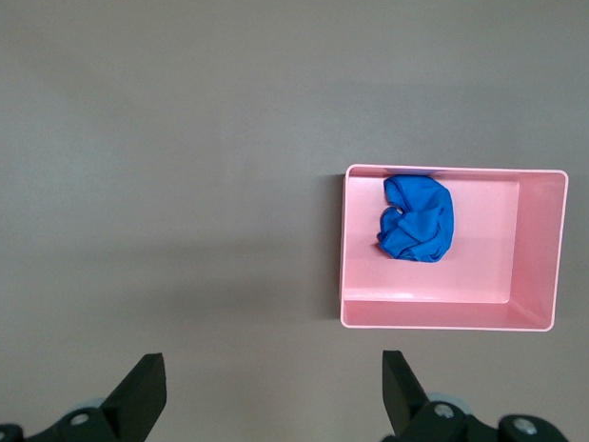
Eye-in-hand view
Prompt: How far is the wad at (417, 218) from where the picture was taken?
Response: Roughly 60.1 cm from the viewpoint.

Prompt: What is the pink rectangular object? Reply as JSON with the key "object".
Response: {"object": "tub"}

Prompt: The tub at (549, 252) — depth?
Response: The tub at (549, 252) sits about 56.0 cm away.

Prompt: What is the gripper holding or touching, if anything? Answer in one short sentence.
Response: The gripper isn't holding or touching anything.

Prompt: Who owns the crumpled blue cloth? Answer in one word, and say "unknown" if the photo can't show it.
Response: Unknown

